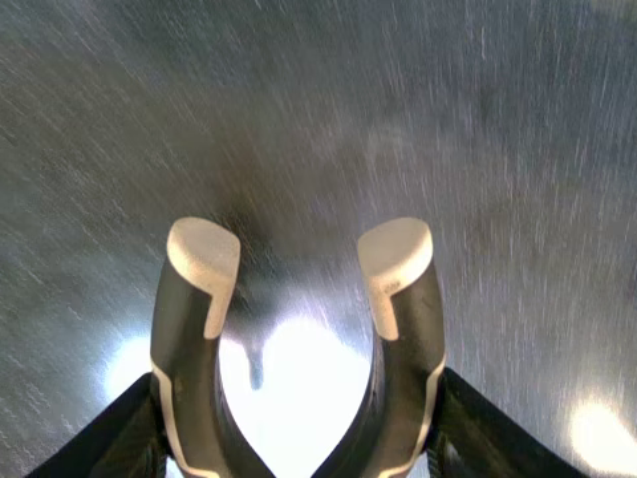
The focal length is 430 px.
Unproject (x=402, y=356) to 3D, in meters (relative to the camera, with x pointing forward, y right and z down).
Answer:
(0.074, 0.014, 0.020)

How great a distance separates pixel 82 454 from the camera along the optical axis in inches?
2.28

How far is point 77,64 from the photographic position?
0.633 ft

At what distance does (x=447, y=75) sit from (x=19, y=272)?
0.236 m

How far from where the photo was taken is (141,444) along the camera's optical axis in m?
0.067

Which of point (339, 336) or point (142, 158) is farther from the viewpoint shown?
point (339, 336)

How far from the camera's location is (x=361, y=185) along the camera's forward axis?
225mm

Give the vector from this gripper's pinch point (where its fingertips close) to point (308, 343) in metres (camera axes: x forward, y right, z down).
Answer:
(0.122, 0.002, 0.017)

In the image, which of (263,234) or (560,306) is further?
(560,306)

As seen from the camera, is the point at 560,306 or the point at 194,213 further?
the point at 560,306

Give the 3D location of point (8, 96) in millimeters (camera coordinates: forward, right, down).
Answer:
(186, -143, -66)

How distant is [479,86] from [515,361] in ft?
0.498

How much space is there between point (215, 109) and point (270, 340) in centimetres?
11.7

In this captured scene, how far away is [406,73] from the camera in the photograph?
0.231m

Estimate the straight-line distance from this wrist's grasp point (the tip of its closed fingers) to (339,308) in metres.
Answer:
0.126

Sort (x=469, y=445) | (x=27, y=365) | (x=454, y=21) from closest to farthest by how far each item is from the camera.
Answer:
(x=469, y=445) → (x=27, y=365) → (x=454, y=21)

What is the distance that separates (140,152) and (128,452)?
166 mm

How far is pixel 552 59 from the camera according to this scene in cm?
25.1

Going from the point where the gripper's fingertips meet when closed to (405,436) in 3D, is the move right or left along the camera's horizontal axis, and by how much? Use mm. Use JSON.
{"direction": "right", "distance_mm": 23}

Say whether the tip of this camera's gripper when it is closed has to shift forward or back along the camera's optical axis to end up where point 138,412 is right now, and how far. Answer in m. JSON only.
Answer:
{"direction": "back", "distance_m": 0.029}

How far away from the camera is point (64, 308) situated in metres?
0.191

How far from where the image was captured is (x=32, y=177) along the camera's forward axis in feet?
0.618

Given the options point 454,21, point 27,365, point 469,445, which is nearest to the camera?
point 469,445

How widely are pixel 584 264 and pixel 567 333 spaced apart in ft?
0.132

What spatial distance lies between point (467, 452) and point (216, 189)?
0.548 feet

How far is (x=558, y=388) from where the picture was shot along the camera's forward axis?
250 millimetres

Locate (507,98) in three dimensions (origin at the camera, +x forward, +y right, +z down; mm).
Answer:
(244, 103, -77)
